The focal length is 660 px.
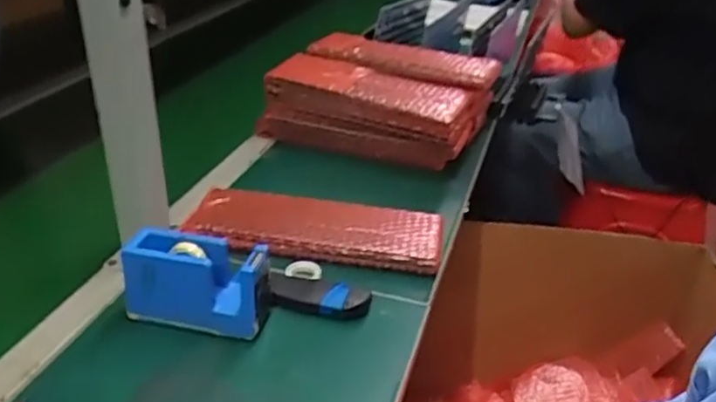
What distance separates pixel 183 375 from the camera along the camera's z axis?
0.57 m

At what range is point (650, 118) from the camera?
4.760ft

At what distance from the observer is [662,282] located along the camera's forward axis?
45.26 inches

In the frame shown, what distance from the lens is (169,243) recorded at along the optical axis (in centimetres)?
61.7

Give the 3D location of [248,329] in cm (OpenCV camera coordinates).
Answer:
(-10.1, 11.8, 61.0)

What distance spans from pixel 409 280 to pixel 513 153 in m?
0.98

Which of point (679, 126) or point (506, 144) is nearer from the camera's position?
point (679, 126)

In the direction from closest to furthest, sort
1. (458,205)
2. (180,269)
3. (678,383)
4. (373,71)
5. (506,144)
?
(180,269), (458,205), (373,71), (678,383), (506,144)

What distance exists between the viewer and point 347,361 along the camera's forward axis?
0.61 m

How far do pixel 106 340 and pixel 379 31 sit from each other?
29.85 inches

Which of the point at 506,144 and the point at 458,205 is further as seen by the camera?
the point at 506,144

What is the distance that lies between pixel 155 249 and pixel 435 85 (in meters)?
0.51

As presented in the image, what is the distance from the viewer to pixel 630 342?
3.851 ft

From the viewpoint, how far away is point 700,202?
4.909 ft

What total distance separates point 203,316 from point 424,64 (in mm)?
572

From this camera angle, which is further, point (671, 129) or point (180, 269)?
point (671, 129)

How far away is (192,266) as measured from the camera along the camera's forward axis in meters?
0.59

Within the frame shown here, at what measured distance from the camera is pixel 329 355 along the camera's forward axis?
60.5cm

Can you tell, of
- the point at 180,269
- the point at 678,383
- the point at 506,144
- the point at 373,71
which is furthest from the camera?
the point at 506,144

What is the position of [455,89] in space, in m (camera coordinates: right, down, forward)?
(0.139, -0.160, 0.948)

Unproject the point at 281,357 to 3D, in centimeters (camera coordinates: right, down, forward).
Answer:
(-6.9, 14.3, 60.2)

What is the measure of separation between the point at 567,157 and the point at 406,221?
53.3 centimetres

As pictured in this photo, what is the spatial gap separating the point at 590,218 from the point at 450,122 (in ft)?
2.44
